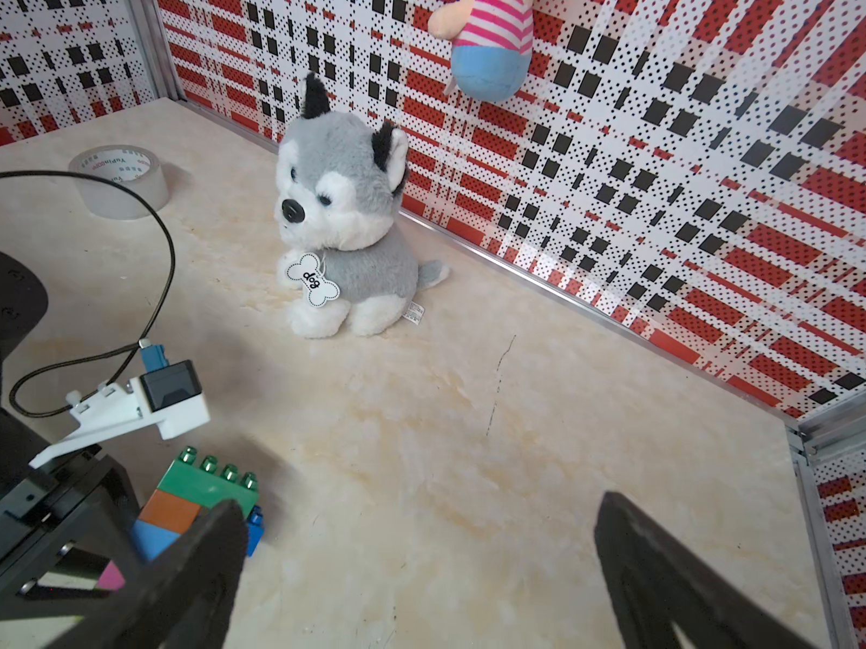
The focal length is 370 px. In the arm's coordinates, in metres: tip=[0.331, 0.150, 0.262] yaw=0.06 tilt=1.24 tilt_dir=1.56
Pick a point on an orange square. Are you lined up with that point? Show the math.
Orange square: at (169, 512)
Going straight down, the gripper lands at: (351, 639)
Gap right in the image ≈ -0.135 m
Gap up in the image ≈ 0.055 m
Image right, in the arm's axes = (cos(yaw), sin(yaw)) = (cos(0.06), sin(0.06)) = (0.998, 0.060)
Image up, in the arm's axes = (-sin(yaw), cos(yaw)) = (-0.060, 0.998)
Move = gap right · image right + gap up · image up = -0.135 · (0.998, 0.060) + 0.055 · (-0.060, 0.998) = (-0.138, 0.047) m
Goal = tip + move = (0.331, 0.150) + (-0.138, 0.047) = (0.193, 0.197) m
Length of the move = √((-0.138)² + 0.047²) = 0.146 m
Lined up (within 0.02 m)? 0.146 ≥ 0.02, so no
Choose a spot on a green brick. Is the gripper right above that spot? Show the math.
Green brick: at (202, 488)
Going straight down, the gripper lands at: (351, 639)
Gap right in the image ≈ -0.121 m
Gap up in the image ≈ 0.071 m
Image right, in the arm's axes = (cos(yaw), sin(yaw)) = (cos(0.06), sin(0.06)) = (0.998, 0.060)
Image up, in the arm's axes = (-sin(yaw), cos(yaw)) = (-0.060, 0.998)
Move = gap right · image right + gap up · image up = -0.121 · (0.998, 0.060) + 0.071 · (-0.060, 0.998) = (-0.125, 0.064) m
Goal = tip + move = (0.331, 0.150) + (-0.125, 0.064) = (0.206, 0.214) m
Length of the move = √((-0.125)² + 0.064²) = 0.140 m
Lined up (within 0.02 m)? 0.140 ≥ 0.02, so no
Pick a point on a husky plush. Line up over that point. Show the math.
Husky plush: at (342, 163)
Going straight down, the gripper lands at: (351, 639)
Gap right in the image ≈ -0.055 m
Gap up in the image ≈ 0.257 m
Image right, in the arm's axes = (cos(yaw), sin(yaw)) = (cos(0.06), sin(0.06)) = (0.998, 0.060)
Image up, in the arm's axes = (-sin(yaw), cos(yaw)) = (-0.060, 0.998)
Move = gap right · image right + gap up · image up = -0.055 · (0.998, 0.060) + 0.257 · (-0.060, 0.998) = (-0.070, 0.253) m
Goal = tip + move = (0.331, 0.150) + (-0.070, 0.253) = (0.261, 0.403) m
Length of the move = √((-0.070)² + 0.253²) = 0.263 m
Lined up already (within 0.02 m)? 0.263 ≥ 0.02, so no
